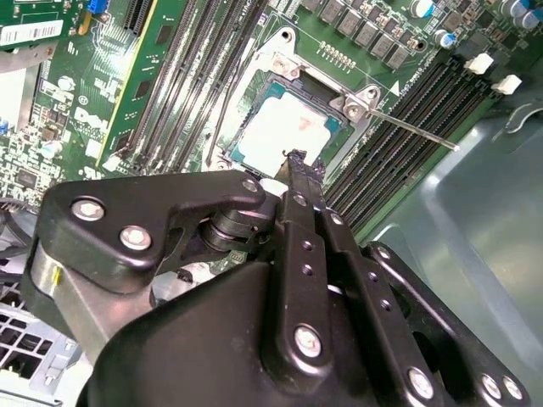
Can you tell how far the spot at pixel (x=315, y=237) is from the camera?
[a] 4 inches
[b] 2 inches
[a] 4 inches
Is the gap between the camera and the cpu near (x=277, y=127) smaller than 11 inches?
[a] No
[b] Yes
[b] Yes
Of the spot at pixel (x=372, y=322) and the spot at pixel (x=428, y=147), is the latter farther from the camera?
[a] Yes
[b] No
[a] Yes
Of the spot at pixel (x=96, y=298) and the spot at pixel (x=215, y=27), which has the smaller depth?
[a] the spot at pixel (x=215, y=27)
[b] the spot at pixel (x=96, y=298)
[b] the spot at pixel (x=96, y=298)
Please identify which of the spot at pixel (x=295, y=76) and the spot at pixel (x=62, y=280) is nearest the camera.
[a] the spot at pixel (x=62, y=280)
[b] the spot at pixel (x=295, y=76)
[a] the spot at pixel (x=62, y=280)
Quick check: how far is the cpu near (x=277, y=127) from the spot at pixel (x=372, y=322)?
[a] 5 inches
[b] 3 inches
[a] 5 inches
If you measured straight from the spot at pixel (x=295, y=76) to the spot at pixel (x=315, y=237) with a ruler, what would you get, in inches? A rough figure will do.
4 inches
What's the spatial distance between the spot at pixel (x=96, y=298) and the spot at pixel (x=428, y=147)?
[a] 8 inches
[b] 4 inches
[a] 8 inches
